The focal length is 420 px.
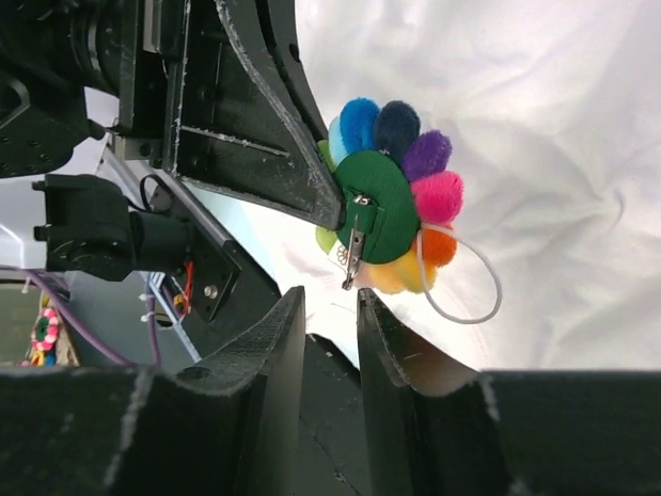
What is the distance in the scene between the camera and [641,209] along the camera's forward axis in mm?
212

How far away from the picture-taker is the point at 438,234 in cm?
14.0

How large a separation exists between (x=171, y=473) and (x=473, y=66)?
30.3 cm

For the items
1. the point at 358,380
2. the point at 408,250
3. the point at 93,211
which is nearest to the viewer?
the point at 408,250

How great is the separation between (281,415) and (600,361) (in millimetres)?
203

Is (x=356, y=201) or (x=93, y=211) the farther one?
(x=93, y=211)

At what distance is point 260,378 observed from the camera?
73mm

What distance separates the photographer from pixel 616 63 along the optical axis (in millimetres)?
226

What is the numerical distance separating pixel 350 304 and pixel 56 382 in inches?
11.52

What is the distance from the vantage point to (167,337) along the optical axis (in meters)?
0.492

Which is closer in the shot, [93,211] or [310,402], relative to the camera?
[310,402]

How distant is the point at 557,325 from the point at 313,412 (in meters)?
0.198

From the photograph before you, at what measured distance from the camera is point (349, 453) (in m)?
0.310

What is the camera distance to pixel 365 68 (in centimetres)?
33.9

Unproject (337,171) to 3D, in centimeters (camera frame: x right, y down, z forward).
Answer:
(0.3, -3.0, 16.2)

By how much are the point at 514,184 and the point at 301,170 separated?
15.2 centimetres

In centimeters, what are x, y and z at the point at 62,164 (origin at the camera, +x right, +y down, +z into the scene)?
(-16.6, -5.2, 25.8)

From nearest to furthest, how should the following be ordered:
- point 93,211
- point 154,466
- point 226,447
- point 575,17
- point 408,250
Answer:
point 154,466, point 226,447, point 408,250, point 575,17, point 93,211

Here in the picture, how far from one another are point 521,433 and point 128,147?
18.5 cm

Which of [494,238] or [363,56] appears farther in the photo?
[363,56]

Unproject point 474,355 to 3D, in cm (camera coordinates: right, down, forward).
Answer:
(9.0, 6.7, 25.9)

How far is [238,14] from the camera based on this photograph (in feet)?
0.531

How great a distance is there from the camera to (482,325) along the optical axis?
0.259 metres
